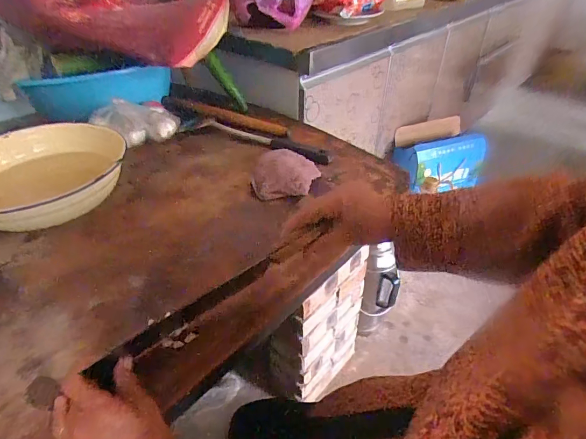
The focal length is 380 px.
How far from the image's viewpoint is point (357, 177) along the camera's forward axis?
664 millimetres

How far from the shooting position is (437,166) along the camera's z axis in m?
1.287

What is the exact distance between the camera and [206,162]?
68.5 cm

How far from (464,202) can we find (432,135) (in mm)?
1108

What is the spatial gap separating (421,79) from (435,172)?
330 mm

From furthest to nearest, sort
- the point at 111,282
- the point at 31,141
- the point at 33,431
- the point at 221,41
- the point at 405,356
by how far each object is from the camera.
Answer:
the point at 405,356 > the point at 221,41 > the point at 31,141 > the point at 111,282 > the point at 33,431

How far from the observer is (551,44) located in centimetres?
201.2

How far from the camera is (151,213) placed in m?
0.587

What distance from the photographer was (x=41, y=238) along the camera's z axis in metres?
0.521

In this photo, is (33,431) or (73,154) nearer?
(33,431)

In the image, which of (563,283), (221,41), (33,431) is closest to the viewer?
(563,283)

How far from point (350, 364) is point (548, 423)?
38.90 inches

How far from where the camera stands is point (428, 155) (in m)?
1.265

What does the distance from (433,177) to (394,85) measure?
0.342 meters

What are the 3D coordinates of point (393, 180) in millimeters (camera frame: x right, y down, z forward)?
(176, -68, 656)

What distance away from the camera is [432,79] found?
53.46 inches

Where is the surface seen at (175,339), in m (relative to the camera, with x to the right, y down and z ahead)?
(-0.132, 0.136, 0.423)

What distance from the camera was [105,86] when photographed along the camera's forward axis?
762 millimetres

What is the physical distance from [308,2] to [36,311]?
81.4 cm

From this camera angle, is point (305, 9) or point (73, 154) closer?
point (73, 154)

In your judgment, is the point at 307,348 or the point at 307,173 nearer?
the point at 307,173

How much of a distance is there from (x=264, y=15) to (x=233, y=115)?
233 mm

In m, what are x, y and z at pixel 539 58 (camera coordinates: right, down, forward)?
(1.320, -0.861, 2.000)
